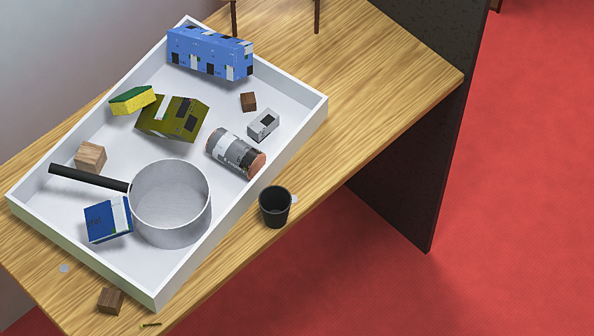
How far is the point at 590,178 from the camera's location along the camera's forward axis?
335.8 centimetres

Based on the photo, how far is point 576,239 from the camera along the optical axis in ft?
10.63

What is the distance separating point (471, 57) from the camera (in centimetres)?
239.2

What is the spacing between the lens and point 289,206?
216.9 centimetres

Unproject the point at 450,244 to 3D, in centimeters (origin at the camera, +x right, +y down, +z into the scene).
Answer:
(46.7, 23.4, 322.7)

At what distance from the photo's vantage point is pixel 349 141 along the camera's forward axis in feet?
7.73

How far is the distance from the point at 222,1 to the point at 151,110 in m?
0.59

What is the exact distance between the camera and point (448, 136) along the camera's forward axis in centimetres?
268.0

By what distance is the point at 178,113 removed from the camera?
2.24m

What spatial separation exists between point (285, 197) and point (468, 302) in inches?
43.73

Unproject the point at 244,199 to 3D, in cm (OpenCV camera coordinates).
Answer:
(-10.9, 6.7, 221.5)

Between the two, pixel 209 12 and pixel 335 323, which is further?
pixel 335 323

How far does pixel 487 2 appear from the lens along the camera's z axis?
223.9cm

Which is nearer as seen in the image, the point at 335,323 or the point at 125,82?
the point at 125,82

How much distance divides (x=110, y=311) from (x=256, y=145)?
496 millimetres

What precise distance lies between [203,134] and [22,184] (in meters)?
0.41

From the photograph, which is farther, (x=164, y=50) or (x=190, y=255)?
(x=164, y=50)

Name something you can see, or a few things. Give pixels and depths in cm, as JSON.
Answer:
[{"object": "cube", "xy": [248, 101], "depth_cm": 236.8}, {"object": "block", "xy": [90, 157], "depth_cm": 226.5}]
